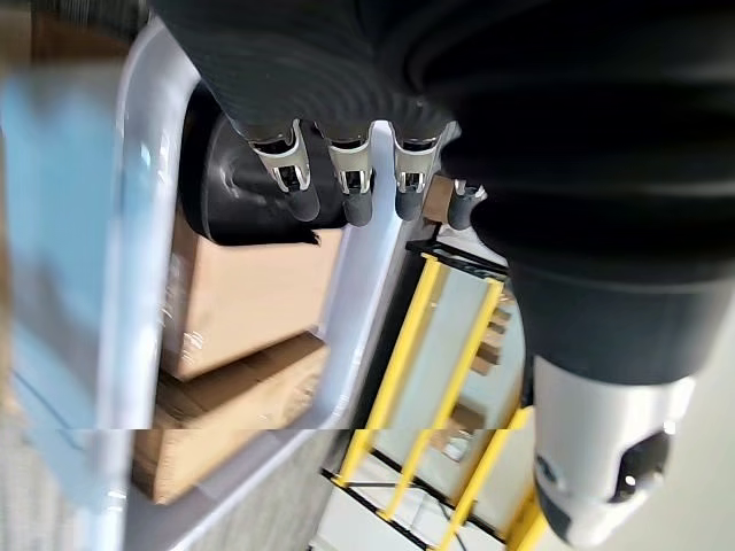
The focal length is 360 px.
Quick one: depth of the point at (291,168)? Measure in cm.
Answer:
14.0 centimeters
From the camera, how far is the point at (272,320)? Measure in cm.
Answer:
44.9 centimeters
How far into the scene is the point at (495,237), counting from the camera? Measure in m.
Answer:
0.065 meters
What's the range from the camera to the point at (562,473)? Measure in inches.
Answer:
2.9 inches
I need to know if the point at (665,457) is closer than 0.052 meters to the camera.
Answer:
No
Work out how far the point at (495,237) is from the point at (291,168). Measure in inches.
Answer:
4.0 inches
